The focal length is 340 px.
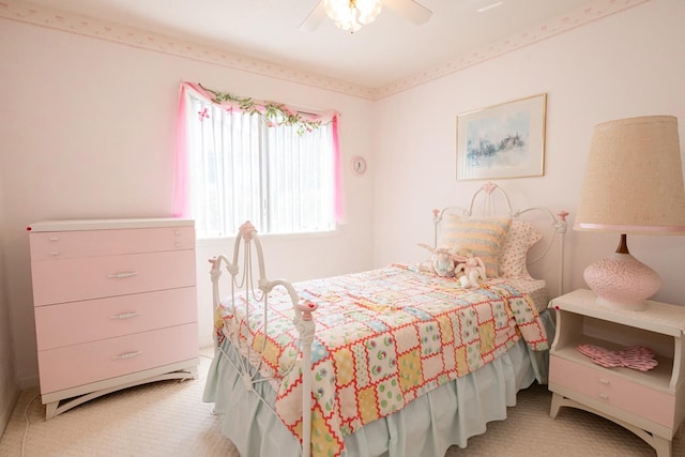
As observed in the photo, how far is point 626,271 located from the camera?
1.82 meters

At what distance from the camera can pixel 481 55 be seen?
296cm

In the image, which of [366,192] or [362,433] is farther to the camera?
[366,192]

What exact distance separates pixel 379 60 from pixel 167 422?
3.33 metres

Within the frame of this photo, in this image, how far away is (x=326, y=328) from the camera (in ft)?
5.09

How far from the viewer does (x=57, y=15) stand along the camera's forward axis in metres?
2.38

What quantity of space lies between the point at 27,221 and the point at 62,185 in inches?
12.9

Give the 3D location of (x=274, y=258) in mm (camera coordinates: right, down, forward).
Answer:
(-696, 307, 3439)

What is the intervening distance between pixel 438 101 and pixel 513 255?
1.71m

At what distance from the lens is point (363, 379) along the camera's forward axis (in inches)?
55.1

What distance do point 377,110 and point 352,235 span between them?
1.55m

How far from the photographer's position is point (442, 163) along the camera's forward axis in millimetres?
3361

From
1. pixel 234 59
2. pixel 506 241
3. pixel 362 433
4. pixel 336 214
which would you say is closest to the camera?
pixel 362 433

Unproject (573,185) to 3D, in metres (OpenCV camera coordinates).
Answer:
(1.70, -0.32, 2.48)

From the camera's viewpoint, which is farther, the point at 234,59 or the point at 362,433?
the point at 234,59

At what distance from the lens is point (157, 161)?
9.16ft

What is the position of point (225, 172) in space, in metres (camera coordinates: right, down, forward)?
(-1.09, -0.52, 3.13)

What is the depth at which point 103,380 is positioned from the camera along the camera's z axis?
2205 millimetres

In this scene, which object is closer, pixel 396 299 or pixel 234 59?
pixel 396 299

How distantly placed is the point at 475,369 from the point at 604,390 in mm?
720

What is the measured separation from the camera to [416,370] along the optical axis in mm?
1581

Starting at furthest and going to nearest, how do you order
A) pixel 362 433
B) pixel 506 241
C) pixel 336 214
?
1. pixel 336 214
2. pixel 506 241
3. pixel 362 433

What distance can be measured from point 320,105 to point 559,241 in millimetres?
2606
